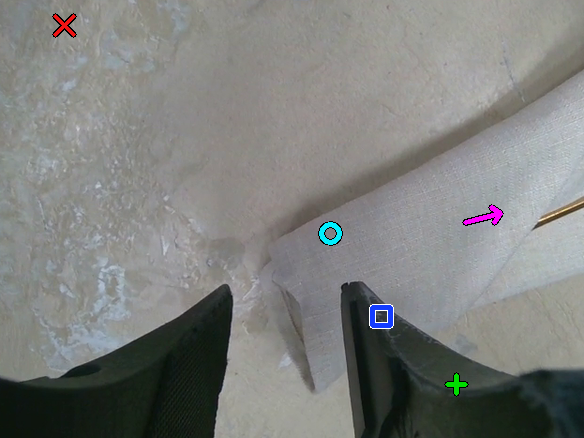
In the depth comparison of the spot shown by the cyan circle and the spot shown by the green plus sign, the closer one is the spot shown by the green plus sign.
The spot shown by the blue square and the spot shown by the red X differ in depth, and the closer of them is the spot shown by the blue square.
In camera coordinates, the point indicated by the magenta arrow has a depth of 19 centimetres.
